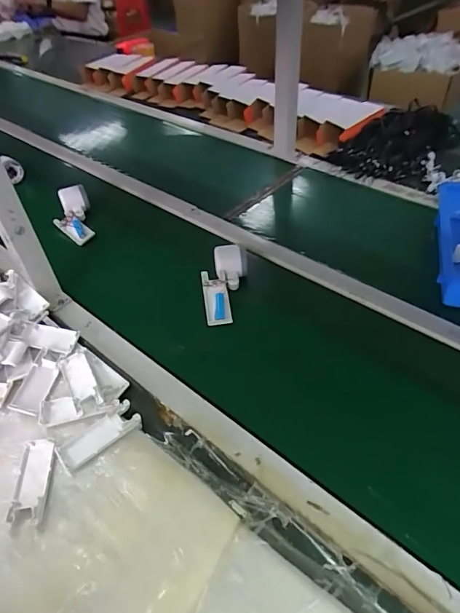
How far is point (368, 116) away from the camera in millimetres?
1140

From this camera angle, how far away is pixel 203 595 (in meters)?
0.416

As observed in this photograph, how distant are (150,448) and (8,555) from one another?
18.1 centimetres

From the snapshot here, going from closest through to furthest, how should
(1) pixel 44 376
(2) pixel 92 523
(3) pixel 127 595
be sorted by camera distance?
(3) pixel 127 595 < (2) pixel 92 523 < (1) pixel 44 376

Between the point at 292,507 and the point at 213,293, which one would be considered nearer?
the point at 292,507

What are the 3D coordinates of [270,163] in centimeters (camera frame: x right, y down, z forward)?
(10.7, -38.0, 112.2)

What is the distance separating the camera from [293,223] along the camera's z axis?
978 mm

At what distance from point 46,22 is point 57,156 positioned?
1.517 meters

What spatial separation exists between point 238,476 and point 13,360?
37.0 centimetres

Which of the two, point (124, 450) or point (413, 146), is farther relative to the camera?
point (413, 146)

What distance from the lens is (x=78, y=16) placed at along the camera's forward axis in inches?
81.44

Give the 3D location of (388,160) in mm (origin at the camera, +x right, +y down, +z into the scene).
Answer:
(380, -350, 1015)

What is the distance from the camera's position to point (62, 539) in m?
0.462

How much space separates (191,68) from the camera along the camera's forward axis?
150.4cm

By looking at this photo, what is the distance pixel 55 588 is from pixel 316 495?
0.951ft

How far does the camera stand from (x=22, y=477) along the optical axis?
0.510 metres

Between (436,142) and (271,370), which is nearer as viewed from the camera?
(271,370)

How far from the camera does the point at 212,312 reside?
702mm

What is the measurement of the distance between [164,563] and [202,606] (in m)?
0.054

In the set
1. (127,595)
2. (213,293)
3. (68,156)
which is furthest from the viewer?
(68,156)

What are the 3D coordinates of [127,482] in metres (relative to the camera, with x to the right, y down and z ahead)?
(-0.120, 0.206, 0.495)

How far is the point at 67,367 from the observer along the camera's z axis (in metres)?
0.614

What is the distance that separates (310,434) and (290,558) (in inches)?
13.07
